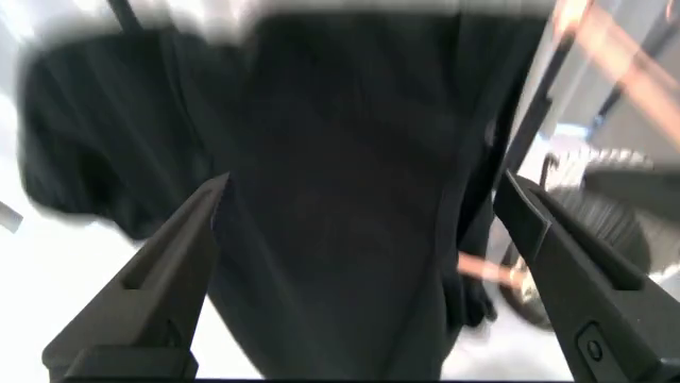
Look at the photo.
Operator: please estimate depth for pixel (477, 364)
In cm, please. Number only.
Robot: 105.5
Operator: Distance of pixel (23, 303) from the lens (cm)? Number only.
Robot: 121.7
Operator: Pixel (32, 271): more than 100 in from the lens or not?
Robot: No
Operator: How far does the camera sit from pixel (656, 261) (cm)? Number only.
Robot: 84.9
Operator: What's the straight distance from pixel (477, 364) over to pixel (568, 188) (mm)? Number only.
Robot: 630
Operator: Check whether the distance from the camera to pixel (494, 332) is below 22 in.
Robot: No
